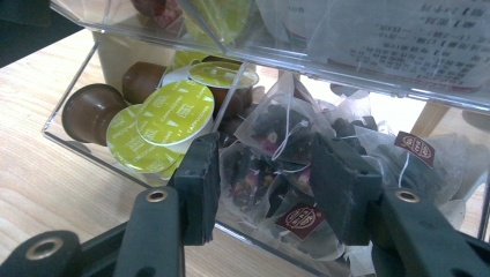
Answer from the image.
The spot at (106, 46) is 11.1cm above the table.
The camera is 19.7cm above the table.
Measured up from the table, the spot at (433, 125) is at 4.8cm.
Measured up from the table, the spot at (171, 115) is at 9.4cm.
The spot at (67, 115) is 8.3cm above the table.
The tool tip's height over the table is 11.1cm.
